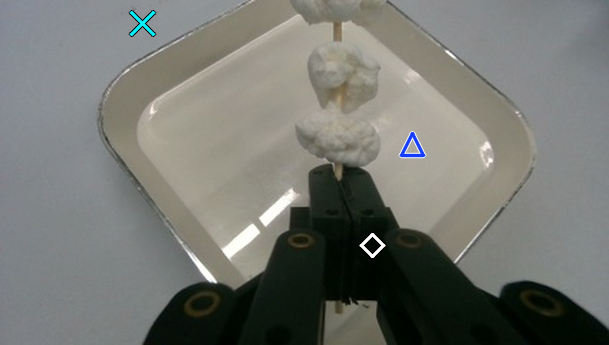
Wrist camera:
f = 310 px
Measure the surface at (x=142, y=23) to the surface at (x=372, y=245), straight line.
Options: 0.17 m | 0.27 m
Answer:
0.17 m
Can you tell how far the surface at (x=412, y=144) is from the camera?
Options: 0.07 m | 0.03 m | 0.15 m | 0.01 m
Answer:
0.15 m
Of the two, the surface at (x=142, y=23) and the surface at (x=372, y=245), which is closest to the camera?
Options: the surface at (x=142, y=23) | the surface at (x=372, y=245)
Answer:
the surface at (x=372, y=245)
